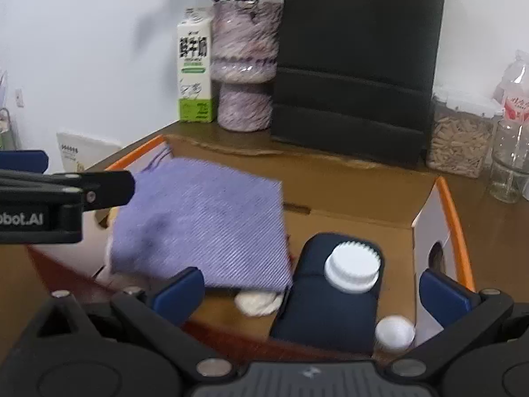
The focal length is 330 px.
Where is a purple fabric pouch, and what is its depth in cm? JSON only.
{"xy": [205, 222], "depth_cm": 22.6}
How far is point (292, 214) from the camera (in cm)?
37.4
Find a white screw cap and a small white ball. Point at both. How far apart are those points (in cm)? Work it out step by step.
White screw cap: pixel (353, 266), depth ≈ 23.7 cm
Small white ball: pixel (395, 331), depth ≈ 22.4 cm
Offset in the image plane ≈ 5.7 cm
Depth offset = 23.7 - 22.4 = 1.3 cm
Distance = sqrt(offset in the image plane^2 + depth offset^2) = sqrt(5.7^2 + 1.3^2) = 5.8 cm
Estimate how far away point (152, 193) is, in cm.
22.4
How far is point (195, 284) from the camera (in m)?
0.120
